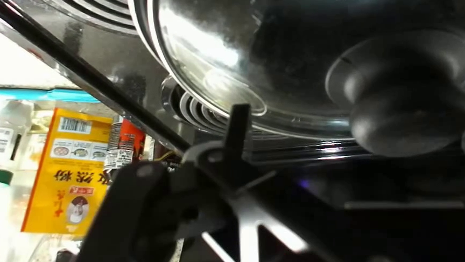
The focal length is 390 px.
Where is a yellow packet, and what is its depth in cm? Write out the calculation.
Position in the image: (69, 189)
Edges: (57, 233), (89, 115)
Apparent span = sqrt((89 - 57)^2 + (233 - 115)^2) = 122 px
True span ≈ 16.3 cm
Depth = focal length * true span / apparent span = 390 * 16.3 / 122 = 52.1 cm
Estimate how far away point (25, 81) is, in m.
0.50
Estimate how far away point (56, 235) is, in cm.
52.5
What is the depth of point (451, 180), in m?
0.57
